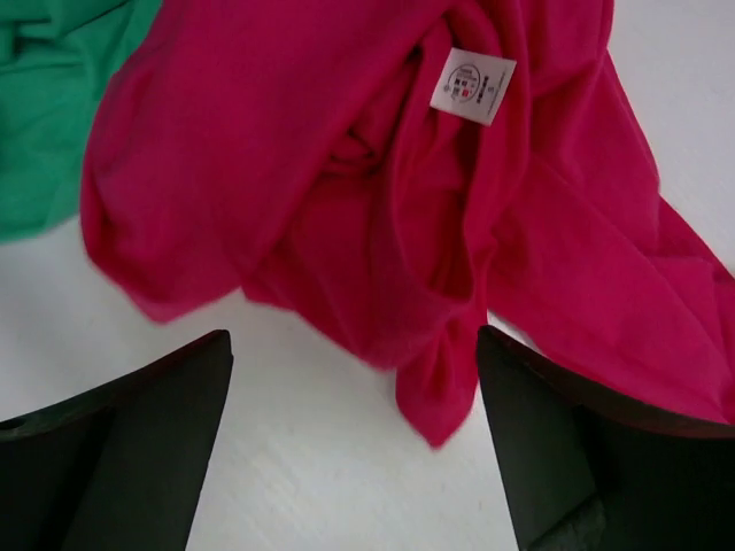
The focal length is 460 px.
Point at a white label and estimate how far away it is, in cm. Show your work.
Location: (471, 88)
Edges: (441, 73), (503, 94)
Apparent size = sqrt((503 - 441)^2 + (94 - 73)^2) = 65 px
True size ≈ 2.5 cm
Distance = focal length * true size / apparent size = 460 * 2.5 / 65 = 17.7 cm
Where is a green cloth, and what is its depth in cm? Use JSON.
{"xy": [62, 46], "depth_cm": 23.0}
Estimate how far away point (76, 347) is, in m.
0.241
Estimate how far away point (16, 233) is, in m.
0.239
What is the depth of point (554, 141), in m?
0.228
